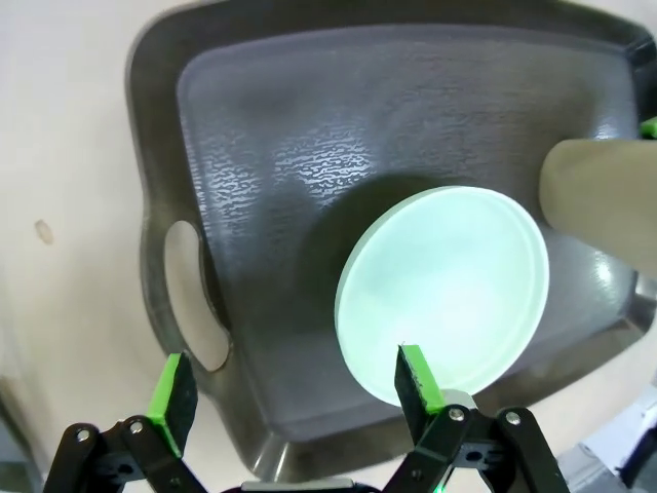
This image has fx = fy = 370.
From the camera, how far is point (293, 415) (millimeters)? Around 233 mm
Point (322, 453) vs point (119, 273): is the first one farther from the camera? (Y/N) Y
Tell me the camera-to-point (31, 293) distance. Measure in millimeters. Around 183 mm
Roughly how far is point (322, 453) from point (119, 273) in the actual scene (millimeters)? Around 177 mm
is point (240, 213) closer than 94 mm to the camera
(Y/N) N
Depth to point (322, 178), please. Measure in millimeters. Around 192 mm
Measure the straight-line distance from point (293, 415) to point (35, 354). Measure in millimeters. Around 184 mm
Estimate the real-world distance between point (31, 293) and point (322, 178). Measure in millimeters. Around 194 mm
